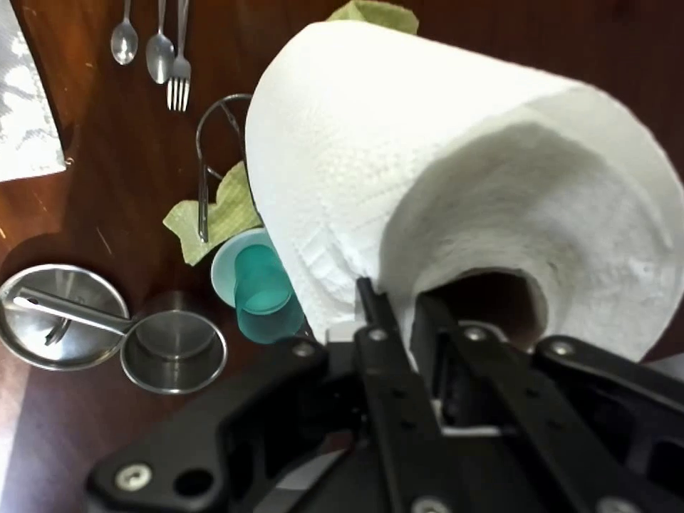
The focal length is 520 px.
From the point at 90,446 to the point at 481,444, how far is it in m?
0.98

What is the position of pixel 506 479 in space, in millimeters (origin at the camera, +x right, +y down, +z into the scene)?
(27, 37, 88)

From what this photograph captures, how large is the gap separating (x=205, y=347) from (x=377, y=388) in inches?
30.45

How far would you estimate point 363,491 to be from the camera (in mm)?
84

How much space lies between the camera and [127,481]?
0.08 metres

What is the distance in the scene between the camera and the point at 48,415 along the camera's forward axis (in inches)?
33.41

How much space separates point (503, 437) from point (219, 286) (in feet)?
2.17

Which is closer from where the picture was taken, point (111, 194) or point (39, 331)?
point (111, 194)

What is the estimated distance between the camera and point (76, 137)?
65.3 centimetres

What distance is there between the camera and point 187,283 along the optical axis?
795mm

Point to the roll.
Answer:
[341, 135]

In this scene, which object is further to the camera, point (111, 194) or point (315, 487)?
point (111, 194)

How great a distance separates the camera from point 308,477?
0.393 ft

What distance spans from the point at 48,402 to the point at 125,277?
0.28 metres

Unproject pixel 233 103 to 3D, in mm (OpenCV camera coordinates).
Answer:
(-145, -203, 687)

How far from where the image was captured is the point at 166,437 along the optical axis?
9.1 cm

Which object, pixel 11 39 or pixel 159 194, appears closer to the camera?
pixel 11 39

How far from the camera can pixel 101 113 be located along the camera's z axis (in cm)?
64.7
